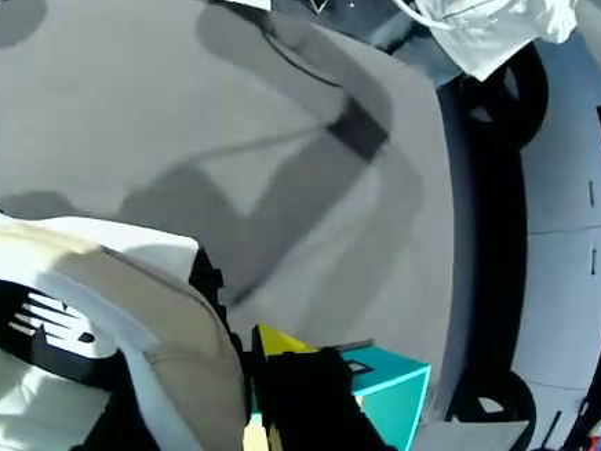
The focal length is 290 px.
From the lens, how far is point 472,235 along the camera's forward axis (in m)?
1.935

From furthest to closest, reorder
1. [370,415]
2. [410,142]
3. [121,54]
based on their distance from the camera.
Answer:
[410,142]
[370,415]
[121,54]

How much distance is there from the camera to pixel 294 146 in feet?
1.464

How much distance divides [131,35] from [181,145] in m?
0.217

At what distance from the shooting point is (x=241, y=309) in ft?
1.265

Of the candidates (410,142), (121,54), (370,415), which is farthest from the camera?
(410,142)

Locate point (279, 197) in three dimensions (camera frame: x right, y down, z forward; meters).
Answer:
(-0.031, -0.040, 0.426)

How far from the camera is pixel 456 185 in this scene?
1896 mm

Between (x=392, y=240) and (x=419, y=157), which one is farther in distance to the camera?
(x=419, y=157)

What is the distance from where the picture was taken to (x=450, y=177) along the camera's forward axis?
662mm

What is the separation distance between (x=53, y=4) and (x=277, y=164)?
51.1cm

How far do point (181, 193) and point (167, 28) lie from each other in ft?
0.936

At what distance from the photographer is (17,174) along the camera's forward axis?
243mm

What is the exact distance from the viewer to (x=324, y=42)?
0.506 meters

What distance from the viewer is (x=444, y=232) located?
0.626 meters

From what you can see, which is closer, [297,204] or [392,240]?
[297,204]

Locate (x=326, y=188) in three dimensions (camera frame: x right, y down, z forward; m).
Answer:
(0.042, -0.059, 0.468)

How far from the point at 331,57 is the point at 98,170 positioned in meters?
0.464

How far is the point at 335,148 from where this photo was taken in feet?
1.592

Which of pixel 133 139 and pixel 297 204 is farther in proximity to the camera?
pixel 297 204

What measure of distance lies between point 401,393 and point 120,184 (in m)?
0.534

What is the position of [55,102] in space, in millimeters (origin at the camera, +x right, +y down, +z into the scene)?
(-332, -175, 272)

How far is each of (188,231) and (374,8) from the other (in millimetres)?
2397
